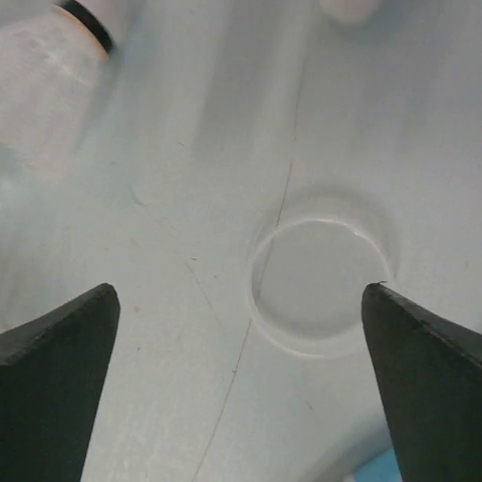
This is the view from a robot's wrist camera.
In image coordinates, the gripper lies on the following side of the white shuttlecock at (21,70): right.
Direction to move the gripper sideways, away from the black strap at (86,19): right.
